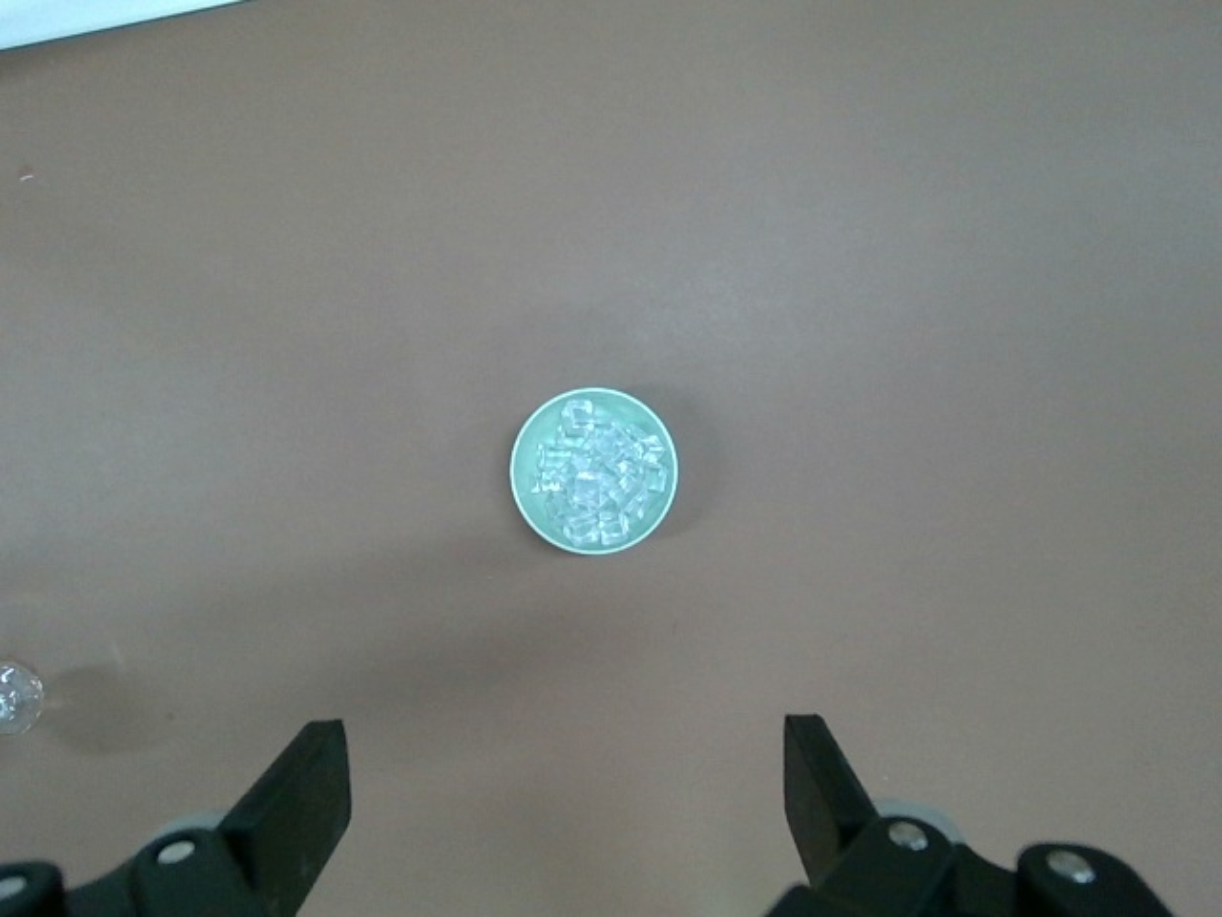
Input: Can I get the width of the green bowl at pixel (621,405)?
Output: 13.6 cm
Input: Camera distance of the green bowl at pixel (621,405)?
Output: 60.4 cm
